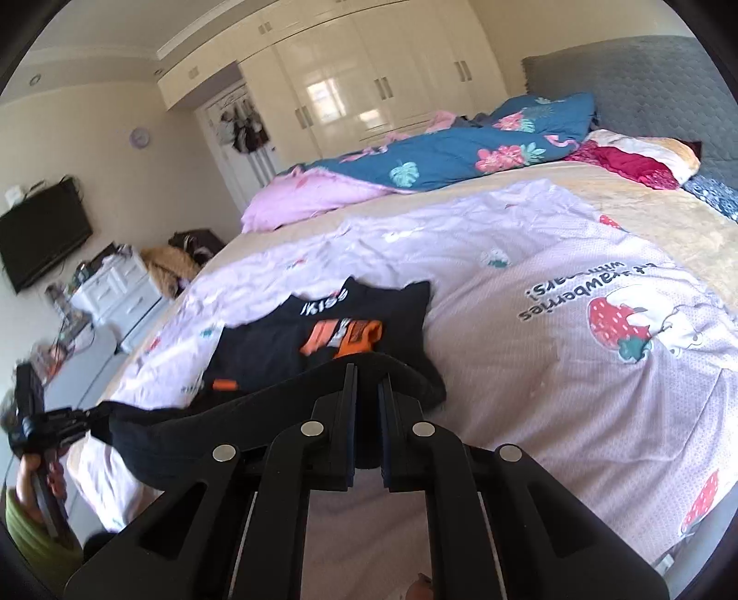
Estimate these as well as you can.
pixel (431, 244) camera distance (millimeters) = 560
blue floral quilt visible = Yes.
